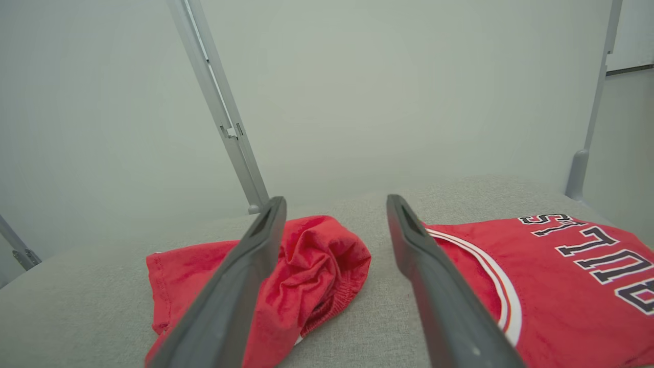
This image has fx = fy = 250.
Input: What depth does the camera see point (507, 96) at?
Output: Roughly 65.5 cm from the viewpoint.
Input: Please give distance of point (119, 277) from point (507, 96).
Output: Around 92.6 cm, point to point.
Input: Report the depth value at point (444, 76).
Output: Maybe 64.3 cm.
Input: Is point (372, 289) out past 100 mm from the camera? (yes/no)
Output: yes
